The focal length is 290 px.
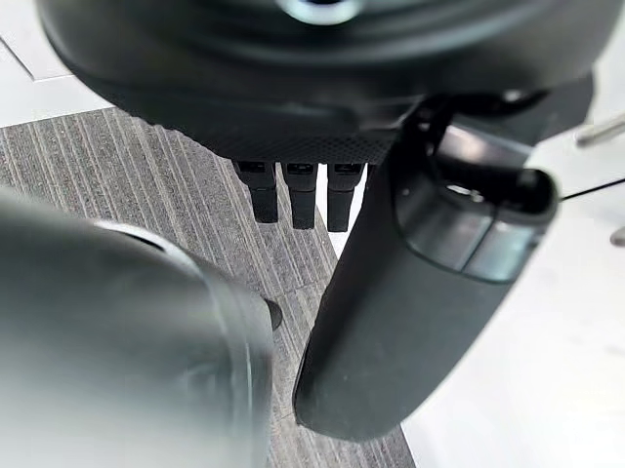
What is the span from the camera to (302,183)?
0.419 feet

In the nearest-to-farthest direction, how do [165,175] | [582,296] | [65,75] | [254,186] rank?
[254,186] < [582,296] < [65,75] < [165,175]

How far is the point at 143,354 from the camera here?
0.209 feet

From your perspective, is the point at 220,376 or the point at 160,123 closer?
the point at 160,123

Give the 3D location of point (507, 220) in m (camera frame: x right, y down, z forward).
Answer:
(0.027, -0.004, 0.044)

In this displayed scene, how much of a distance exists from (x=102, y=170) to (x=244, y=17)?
0.647 m

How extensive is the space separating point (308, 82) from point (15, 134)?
0.727 metres

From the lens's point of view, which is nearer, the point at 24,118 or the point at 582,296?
the point at 582,296

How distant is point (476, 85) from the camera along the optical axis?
4.5cm

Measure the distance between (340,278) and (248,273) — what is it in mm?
554

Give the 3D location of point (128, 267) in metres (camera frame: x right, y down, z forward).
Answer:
(-0.050, 0.005, 0.073)

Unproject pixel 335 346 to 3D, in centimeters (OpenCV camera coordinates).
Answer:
(0.2, 2.1, 6.3)

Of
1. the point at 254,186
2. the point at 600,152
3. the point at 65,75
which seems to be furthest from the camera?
the point at 65,75

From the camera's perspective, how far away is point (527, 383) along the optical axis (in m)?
0.298

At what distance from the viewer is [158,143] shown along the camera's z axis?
57.1 cm

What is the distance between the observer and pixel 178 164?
22.70 inches

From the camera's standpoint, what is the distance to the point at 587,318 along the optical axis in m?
0.227

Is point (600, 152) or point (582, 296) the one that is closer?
point (600, 152)

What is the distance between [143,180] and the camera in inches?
21.75

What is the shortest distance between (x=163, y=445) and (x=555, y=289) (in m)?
0.288

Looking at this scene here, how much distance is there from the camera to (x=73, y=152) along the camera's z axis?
1.711 ft
